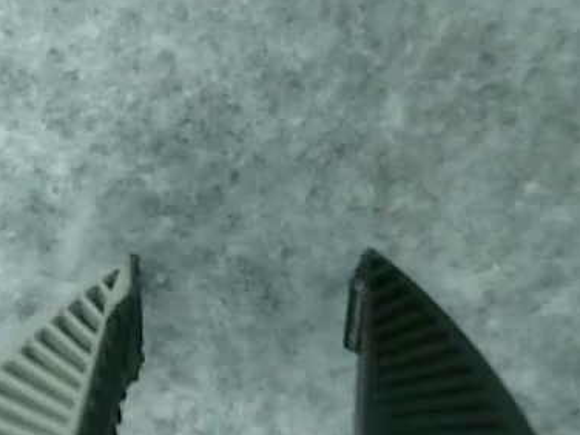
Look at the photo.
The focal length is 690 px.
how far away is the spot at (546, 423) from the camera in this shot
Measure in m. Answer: roughly 0.134 metres
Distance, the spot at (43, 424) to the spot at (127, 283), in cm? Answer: roughly 2.8 centimetres
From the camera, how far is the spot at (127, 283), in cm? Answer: roughly 10.7 centimetres
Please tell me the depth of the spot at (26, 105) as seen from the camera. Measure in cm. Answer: roughly 10.5 centimetres
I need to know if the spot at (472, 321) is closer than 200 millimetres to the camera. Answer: yep
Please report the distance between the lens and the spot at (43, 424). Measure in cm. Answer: roughly 8.4 centimetres
